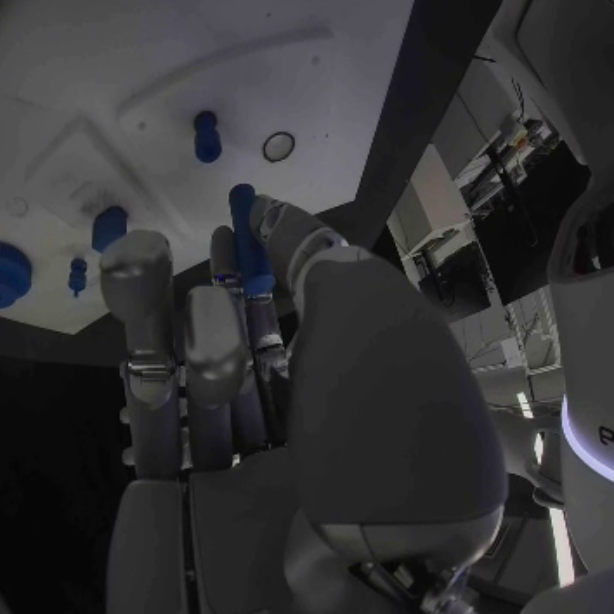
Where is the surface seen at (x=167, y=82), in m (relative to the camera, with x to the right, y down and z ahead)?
(-0.064, -0.082, 0.077)

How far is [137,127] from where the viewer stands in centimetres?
8.5

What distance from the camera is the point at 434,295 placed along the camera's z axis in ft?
5.040

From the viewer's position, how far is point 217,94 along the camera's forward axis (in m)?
0.093

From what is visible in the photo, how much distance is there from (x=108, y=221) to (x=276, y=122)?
11.7 cm

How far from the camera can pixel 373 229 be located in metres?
0.364

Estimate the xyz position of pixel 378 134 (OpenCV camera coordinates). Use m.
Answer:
(0.060, -0.117, 0.171)

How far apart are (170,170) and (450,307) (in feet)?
5.898

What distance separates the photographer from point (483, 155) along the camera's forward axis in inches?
28.19

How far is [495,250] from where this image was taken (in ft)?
2.897

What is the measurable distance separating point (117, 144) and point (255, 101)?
77 millimetres

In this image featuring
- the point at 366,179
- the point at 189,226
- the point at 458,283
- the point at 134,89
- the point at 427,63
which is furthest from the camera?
the point at 458,283

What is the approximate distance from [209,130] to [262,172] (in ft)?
0.205

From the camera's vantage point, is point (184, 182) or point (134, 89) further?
point (184, 182)

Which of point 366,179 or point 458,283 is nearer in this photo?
point 366,179

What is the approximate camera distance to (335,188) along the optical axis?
8.56 inches

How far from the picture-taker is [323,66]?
0.101m
